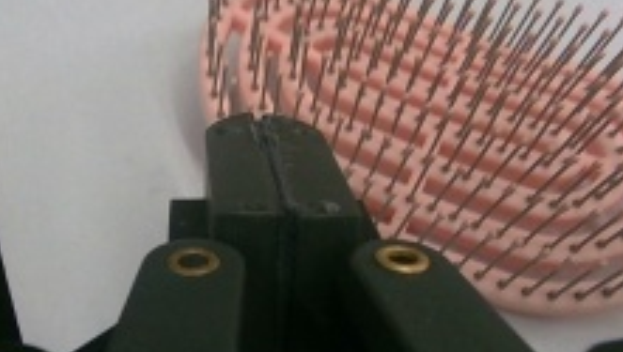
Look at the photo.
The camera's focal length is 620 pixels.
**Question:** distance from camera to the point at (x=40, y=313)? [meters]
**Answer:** 0.124 m

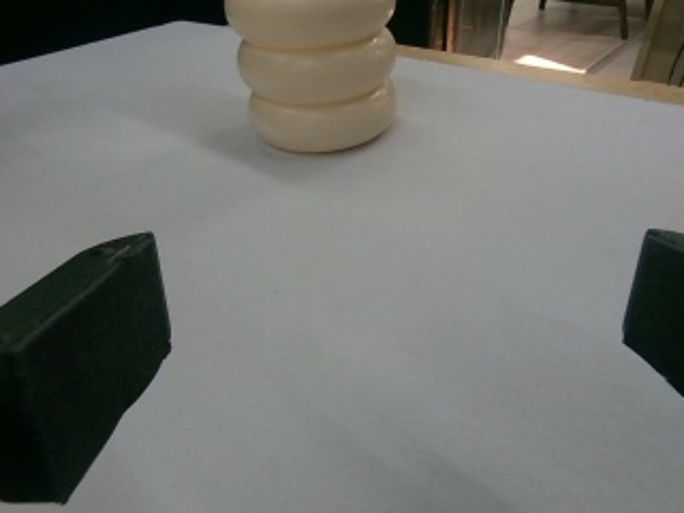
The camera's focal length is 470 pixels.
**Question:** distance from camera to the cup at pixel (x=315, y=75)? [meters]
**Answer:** 0.268 m

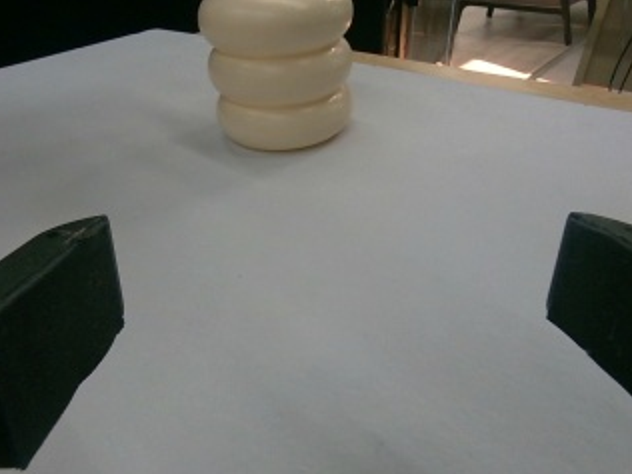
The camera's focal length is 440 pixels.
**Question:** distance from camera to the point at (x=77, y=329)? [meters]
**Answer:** 0.073 m

